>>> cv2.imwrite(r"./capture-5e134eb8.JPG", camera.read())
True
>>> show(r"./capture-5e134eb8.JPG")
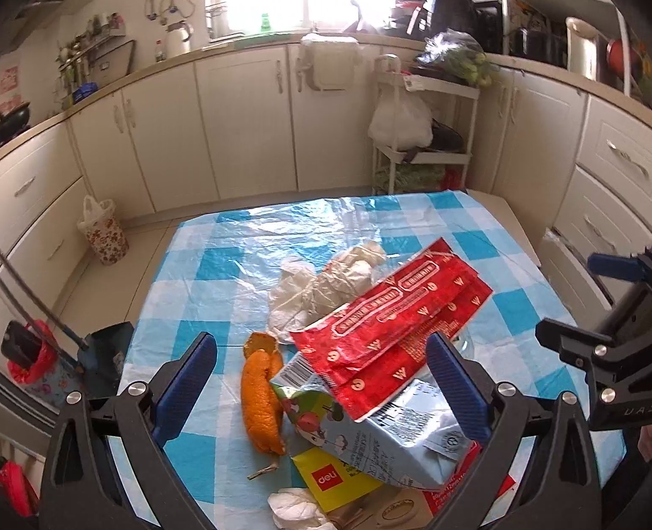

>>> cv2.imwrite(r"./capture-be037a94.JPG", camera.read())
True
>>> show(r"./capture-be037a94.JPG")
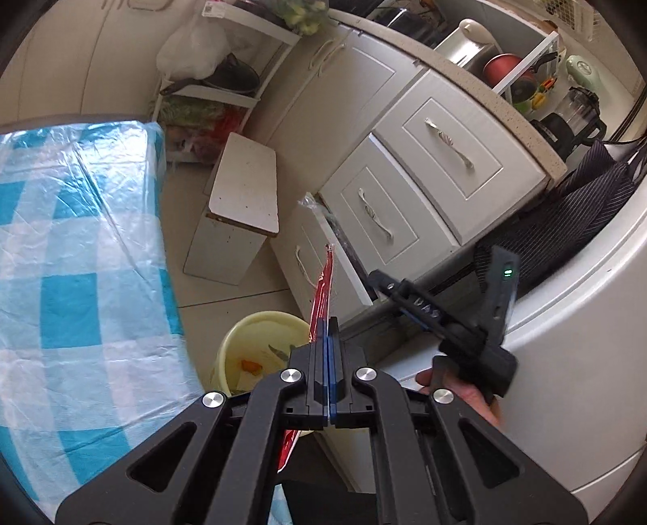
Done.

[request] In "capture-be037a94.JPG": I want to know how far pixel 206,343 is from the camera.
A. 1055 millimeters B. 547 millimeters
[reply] B
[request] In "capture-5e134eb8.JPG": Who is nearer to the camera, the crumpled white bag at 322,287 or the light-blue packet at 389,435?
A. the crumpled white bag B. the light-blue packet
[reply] B
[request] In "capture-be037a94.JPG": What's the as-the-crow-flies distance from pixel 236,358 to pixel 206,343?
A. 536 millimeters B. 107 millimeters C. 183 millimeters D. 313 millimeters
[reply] B
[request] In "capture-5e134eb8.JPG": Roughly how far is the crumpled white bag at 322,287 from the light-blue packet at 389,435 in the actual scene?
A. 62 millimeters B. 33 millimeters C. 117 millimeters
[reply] C
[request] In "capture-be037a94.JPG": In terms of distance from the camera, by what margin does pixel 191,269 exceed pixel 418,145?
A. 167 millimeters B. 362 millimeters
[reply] A
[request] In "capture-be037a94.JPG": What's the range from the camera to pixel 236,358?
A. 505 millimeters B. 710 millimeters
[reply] A
